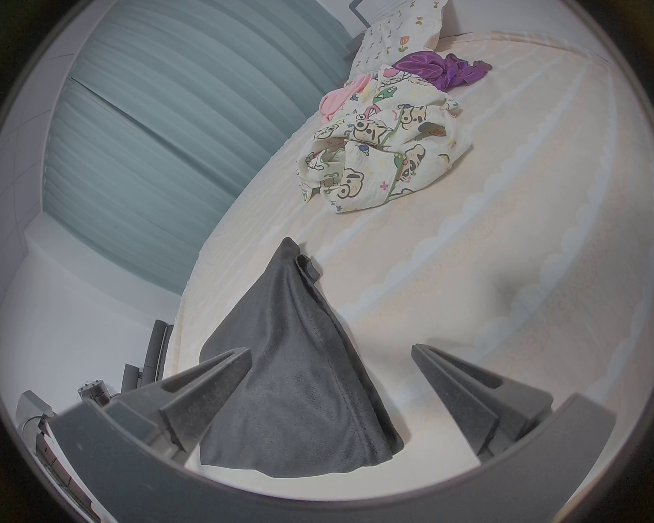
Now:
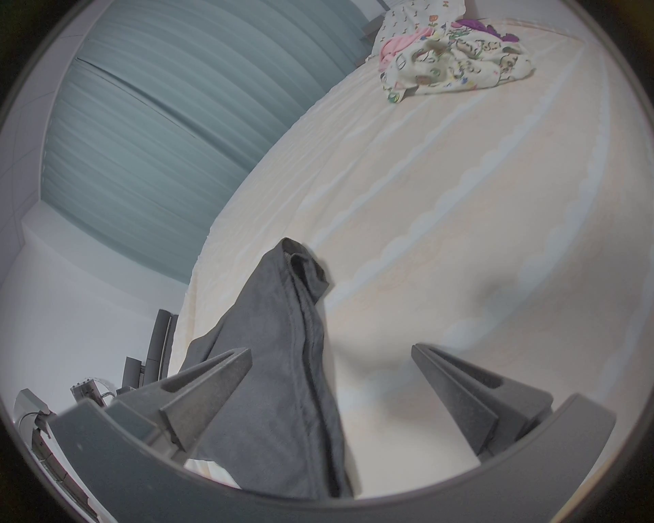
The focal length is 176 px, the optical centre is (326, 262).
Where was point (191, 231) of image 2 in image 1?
[185, 249]
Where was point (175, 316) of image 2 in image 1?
[170, 326]
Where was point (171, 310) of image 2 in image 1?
[167, 320]
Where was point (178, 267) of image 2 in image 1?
[175, 280]
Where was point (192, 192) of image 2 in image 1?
[184, 214]
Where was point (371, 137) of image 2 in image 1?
[272, 253]
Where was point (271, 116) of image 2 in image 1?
[255, 144]
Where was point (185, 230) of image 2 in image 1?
[180, 248]
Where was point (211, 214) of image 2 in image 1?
[203, 234]
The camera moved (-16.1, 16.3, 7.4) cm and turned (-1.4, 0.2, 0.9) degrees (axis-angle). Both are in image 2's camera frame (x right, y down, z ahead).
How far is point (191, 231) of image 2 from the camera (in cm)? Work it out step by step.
Same point in image 1: (185, 249)
Lens distortion: too large to triangulate
Estimated depth ≈ 154.6 cm
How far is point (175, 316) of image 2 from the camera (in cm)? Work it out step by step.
Same point in image 1: (170, 326)
Lens distortion: too large to triangulate
Estimated depth ≈ 161.8 cm
